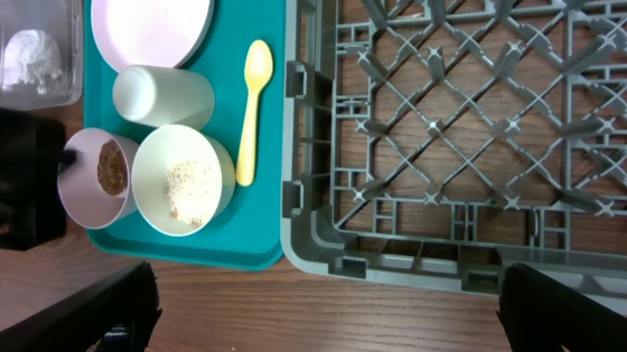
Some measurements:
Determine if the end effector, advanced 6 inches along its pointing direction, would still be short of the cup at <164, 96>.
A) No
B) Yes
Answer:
B) Yes
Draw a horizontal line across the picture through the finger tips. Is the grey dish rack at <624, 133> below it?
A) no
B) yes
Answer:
A) no
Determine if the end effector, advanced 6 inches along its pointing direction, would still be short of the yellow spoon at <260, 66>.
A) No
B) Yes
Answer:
B) Yes
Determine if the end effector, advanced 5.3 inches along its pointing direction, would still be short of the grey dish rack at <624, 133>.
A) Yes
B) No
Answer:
A) Yes
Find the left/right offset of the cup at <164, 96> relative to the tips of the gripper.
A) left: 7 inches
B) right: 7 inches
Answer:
A) left: 7 inches
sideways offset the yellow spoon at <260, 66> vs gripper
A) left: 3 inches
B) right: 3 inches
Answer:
A) left: 3 inches
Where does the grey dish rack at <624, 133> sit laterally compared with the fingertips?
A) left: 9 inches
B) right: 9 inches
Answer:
B) right: 9 inches
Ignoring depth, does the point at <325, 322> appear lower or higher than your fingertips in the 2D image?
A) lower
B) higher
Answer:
A) lower
